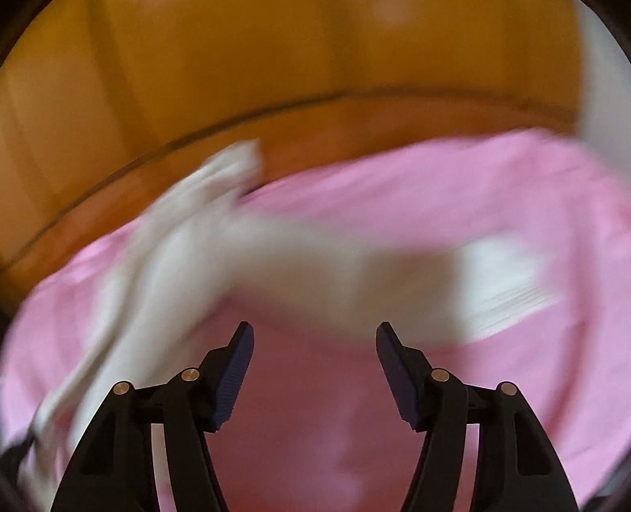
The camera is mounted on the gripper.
By my estimate, the cover at pixel (x=456, y=189) is 304 millimetres from the camera.
Relative to the camera, the garment at pixel (x=315, y=262) sits at a depth of 263 millimetres.
Relative to the camera, the surface at (x=227, y=439) sits at a depth of 171 millimetres.
The surface at (x=271, y=315) appears at a camera distance of 244 millimetres.
The segment joining the garment at pixel (x=315, y=262) and the cover at pixel (x=456, y=189) has a length of 228 millimetres.
